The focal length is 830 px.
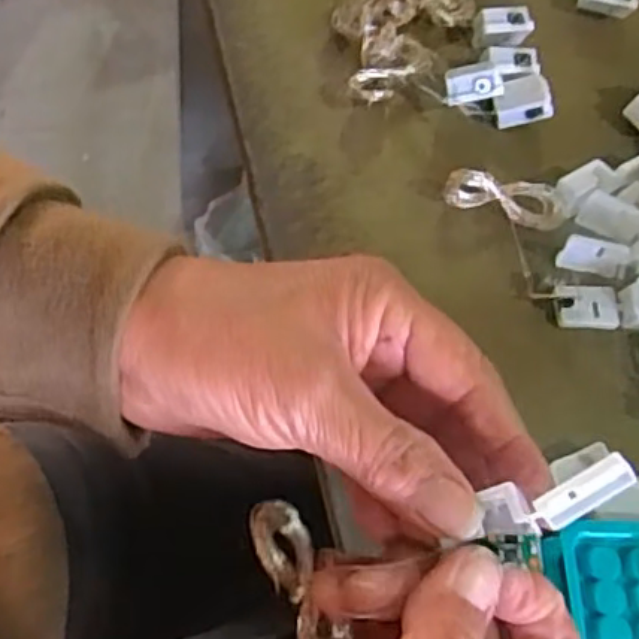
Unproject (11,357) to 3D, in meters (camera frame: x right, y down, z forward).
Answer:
(-0.096, 0.012, 0.253)

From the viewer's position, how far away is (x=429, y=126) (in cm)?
41.3

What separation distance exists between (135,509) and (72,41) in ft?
3.296

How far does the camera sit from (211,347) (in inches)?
9.13

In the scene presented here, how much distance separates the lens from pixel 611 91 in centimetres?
43.5

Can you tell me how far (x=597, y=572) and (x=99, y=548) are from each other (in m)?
0.275

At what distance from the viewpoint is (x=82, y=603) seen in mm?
458

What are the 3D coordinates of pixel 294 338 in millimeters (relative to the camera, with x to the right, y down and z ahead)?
(-7, 5, 236)

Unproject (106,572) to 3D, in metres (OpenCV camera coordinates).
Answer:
(-0.119, 0.141, 0.462)

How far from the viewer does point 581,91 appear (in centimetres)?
43.1

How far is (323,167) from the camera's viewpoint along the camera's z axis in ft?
1.291

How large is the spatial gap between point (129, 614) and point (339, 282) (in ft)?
0.974

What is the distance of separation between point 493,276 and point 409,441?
16.2cm

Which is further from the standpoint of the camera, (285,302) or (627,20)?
(627,20)

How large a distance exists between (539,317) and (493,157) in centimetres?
8.5

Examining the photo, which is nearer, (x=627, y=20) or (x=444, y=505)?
(x=444, y=505)

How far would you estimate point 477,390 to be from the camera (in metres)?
0.247

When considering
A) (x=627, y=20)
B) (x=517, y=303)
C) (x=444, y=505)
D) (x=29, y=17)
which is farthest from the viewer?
(x=29, y=17)

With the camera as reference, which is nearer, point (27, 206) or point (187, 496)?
point (27, 206)

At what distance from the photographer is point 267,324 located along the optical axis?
23.7cm

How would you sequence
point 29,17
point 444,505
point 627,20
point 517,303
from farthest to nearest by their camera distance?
point 29,17 > point 627,20 > point 517,303 > point 444,505

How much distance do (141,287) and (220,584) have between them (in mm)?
281

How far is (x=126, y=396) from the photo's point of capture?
0.253 metres
